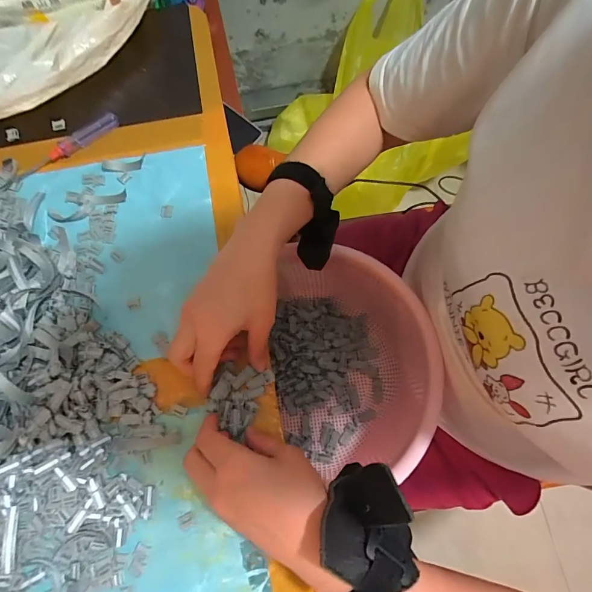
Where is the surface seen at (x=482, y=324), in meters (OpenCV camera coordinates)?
(0.128, 0.020, 0.249)

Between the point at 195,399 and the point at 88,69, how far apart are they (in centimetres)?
38.4

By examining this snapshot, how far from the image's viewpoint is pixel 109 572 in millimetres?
307

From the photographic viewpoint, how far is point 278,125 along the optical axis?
4.056ft

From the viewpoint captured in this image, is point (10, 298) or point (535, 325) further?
point (10, 298)

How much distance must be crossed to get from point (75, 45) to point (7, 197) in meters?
0.182

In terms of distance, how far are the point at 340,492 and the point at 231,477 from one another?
0.261ft

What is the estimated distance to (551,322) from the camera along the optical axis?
0.217m

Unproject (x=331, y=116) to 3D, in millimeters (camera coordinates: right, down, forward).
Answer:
(33, -169, 341)

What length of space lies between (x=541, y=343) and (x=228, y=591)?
31.3cm

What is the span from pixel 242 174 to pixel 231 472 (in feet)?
1.291

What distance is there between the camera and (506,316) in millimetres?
233

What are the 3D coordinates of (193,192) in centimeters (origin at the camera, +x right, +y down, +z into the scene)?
(-11.1, -11.2, 39.3)

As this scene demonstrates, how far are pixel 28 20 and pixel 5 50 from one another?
70mm

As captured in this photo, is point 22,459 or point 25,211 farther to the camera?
point 25,211

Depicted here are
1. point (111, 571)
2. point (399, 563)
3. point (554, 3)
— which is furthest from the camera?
point (111, 571)

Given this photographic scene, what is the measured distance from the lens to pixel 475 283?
0.251 m

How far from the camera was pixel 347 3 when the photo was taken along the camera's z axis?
0.913 m

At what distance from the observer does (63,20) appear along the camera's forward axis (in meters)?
0.466

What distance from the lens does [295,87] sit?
3.937 feet

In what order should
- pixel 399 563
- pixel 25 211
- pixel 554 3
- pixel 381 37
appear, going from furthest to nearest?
pixel 381 37 → pixel 25 211 → pixel 399 563 → pixel 554 3

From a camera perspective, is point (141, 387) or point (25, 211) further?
point (25, 211)

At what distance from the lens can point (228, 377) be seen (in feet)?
1.106
